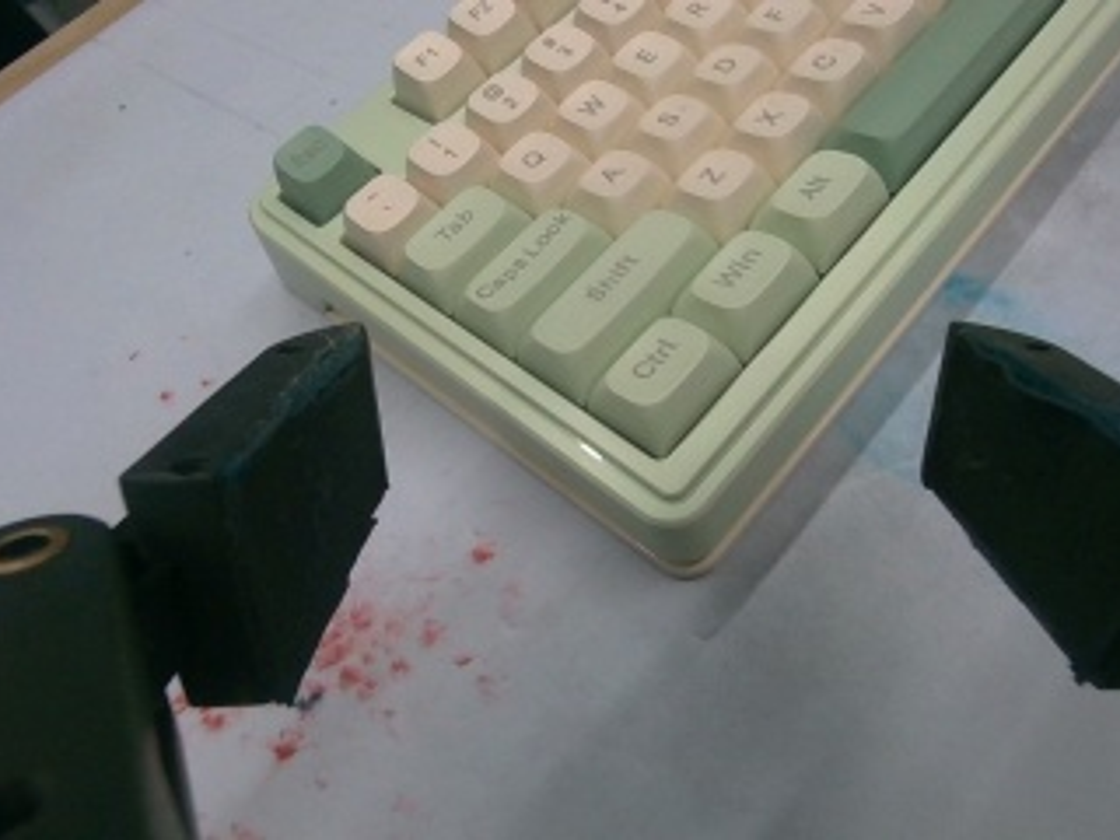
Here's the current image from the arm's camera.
The nearer to the camera, of the keyboard and the Ctrl key at 673,369, is the Ctrl key.
The breadth of the Ctrl key at 673,369 is about 2.2 cm.
The camera is separated from the green space bar by 14.6 cm.
